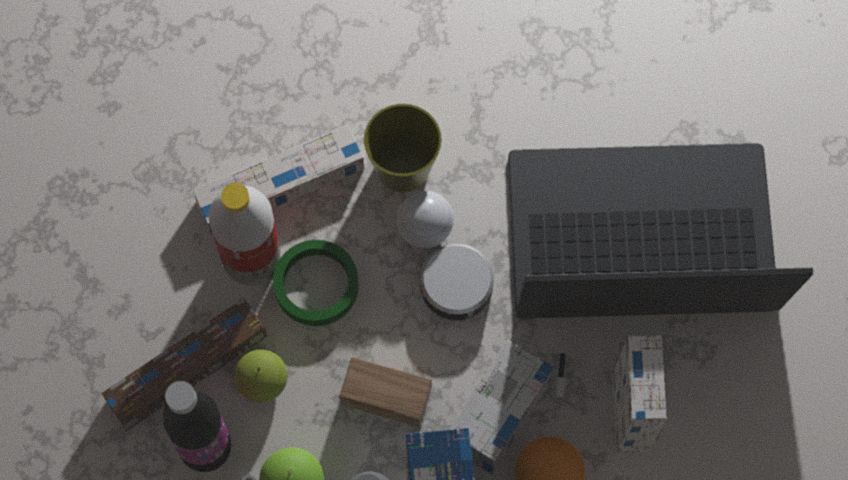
Checking: how far is the ball at column 425, row 219 from my camera right now? (in m) Tell me briefly.
Maybe 2.13 m.
What's the z-distance of pixel column 511, row 316 from the camera? (in m) Tell me briefly.
Approximately 2.16 m.
What is the distance between the bottle at column 245, row 234 and the box at column 292, row 170, measured point to point? (in m) Tell me briefly.
Just about 0.17 m.
